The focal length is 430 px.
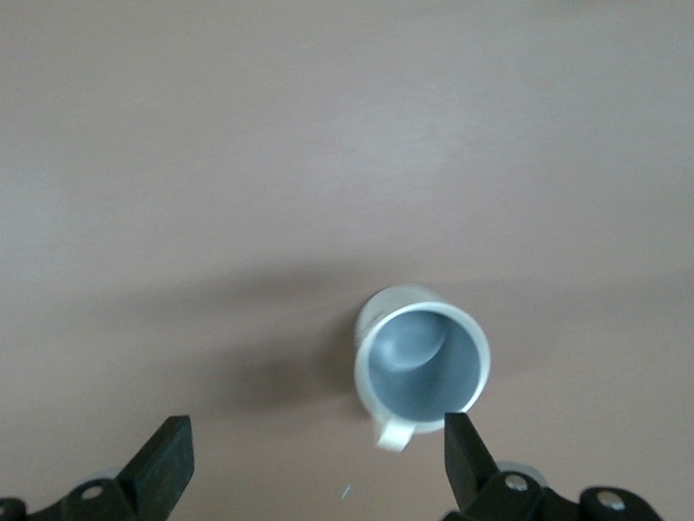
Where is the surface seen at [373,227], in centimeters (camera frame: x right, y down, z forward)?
(2.2, -2.7, 35.0)

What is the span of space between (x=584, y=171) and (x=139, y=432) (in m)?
0.433

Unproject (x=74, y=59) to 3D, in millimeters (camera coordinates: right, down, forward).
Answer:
(-211, -156, 332)

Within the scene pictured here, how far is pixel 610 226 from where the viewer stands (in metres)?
0.351

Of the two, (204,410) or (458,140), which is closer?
(458,140)

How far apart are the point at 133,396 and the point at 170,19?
30.7 centimetres

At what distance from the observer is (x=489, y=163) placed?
1.131 ft

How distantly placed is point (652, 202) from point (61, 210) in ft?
1.581

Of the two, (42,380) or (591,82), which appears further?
(42,380)

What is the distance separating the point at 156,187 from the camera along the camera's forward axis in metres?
0.344

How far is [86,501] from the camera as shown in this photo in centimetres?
9.9

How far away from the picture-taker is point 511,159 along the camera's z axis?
1.130 ft

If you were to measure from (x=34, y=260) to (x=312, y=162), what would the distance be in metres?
0.242

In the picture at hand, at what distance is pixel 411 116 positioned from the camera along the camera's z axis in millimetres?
340

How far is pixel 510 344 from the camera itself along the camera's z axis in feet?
1.189

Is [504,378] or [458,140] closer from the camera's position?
[458,140]

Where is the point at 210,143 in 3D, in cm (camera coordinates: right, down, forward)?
(-10.8, -9.2, 34.1)

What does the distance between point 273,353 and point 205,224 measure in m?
0.120

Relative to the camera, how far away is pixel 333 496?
377 millimetres

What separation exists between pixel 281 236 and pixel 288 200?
0.029m

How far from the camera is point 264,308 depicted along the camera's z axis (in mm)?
357
